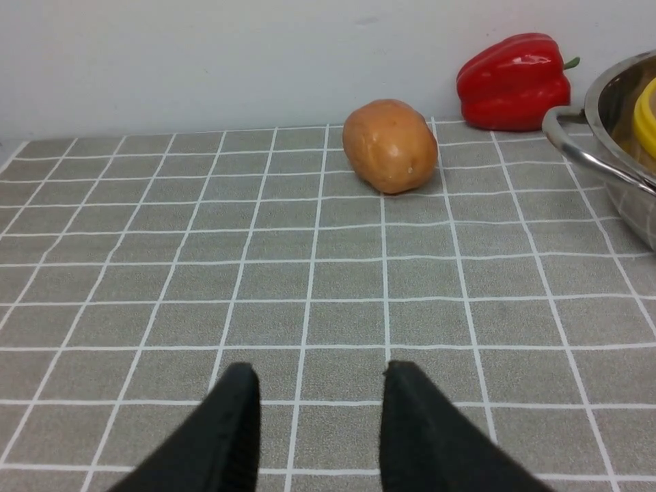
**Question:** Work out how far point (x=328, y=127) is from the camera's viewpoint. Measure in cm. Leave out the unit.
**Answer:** 55.1

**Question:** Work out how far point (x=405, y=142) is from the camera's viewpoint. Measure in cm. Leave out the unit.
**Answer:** 42.8

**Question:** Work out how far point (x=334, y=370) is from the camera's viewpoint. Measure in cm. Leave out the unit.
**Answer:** 31.6

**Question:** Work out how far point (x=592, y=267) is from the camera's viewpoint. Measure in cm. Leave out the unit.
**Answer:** 37.5

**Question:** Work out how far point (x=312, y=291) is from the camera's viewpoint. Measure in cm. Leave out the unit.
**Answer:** 36.8

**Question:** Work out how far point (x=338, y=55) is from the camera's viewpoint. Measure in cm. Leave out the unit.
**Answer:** 53.5

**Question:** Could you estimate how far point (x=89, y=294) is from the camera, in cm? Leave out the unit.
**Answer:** 37.7

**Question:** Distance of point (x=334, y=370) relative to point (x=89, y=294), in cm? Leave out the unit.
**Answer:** 16.6

